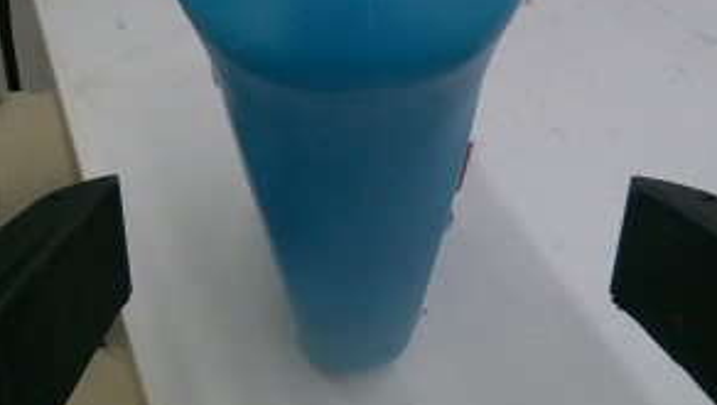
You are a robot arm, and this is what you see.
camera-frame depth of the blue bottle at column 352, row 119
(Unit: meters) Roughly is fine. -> 0.07 meters
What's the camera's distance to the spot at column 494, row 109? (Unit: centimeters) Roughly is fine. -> 25 centimeters
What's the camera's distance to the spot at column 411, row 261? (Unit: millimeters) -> 118 millimeters
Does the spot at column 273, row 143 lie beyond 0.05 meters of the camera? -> Yes
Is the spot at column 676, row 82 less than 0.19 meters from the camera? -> No
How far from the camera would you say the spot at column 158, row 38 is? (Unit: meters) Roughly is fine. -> 0.28 meters
